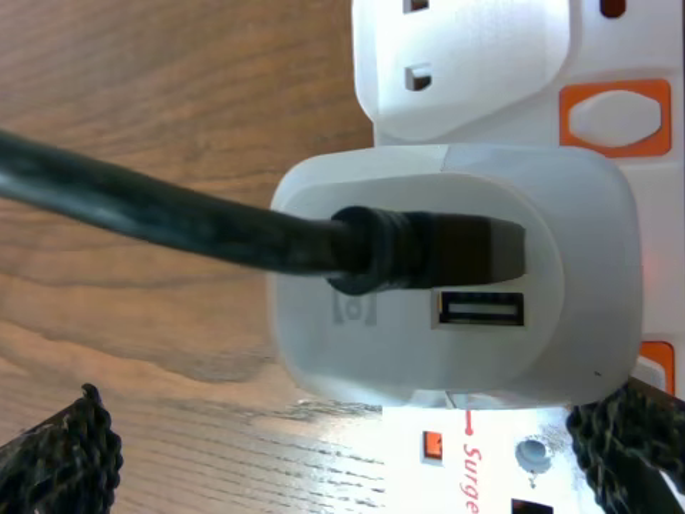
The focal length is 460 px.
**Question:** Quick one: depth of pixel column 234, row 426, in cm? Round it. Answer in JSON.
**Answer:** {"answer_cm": 17}

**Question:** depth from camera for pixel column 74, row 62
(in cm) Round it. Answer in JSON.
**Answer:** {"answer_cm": 20}

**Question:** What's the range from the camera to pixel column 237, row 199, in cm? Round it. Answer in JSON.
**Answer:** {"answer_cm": 17}

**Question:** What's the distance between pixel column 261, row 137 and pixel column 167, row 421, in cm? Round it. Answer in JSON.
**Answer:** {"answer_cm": 12}

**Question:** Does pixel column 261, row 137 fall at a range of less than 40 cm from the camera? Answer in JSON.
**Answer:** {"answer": true}

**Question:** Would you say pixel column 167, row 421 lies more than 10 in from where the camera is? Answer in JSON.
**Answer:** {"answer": false}

